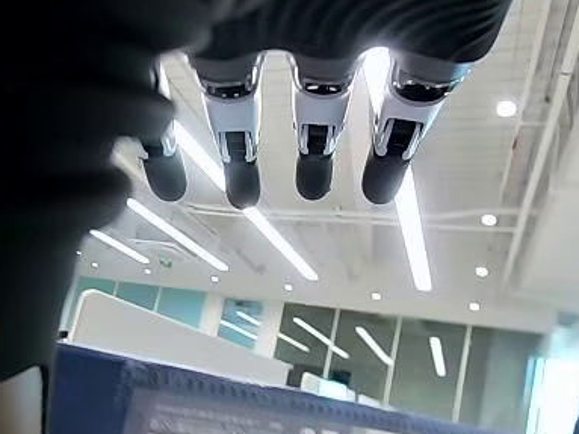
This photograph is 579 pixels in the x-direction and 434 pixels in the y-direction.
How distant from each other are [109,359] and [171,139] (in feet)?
0.265

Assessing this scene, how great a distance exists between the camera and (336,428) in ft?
0.345

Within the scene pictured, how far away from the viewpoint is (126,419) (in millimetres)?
86

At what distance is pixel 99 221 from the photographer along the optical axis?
6.2 cm

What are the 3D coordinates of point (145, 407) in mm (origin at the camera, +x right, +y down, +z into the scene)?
(-28, 38, 88)

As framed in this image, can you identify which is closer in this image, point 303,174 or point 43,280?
point 43,280

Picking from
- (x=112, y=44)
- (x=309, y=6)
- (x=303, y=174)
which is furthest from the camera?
(x=303, y=174)

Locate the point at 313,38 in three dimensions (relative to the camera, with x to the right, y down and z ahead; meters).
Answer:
(0.004, -0.031, 0.093)

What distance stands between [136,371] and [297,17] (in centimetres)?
7.0

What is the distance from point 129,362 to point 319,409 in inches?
1.75

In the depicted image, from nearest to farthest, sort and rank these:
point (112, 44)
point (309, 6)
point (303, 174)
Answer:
point (112, 44) → point (309, 6) → point (303, 174)

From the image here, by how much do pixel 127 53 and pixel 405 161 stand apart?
0.146 meters

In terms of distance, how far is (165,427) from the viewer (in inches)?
3.48

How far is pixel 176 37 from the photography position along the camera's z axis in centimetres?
6.4

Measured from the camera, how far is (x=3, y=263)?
0.166 ft

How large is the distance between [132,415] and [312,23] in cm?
7.8

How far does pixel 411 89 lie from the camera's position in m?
0.146

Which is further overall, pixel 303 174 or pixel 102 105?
pixel 303 174

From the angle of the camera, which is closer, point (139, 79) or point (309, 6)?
point (139, 79)

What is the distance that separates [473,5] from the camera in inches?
3.68

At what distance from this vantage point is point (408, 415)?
0.114m

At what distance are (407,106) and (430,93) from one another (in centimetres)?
1.2

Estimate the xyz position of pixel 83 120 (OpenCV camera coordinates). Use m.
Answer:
(-0.023, -0.011, 0.053)
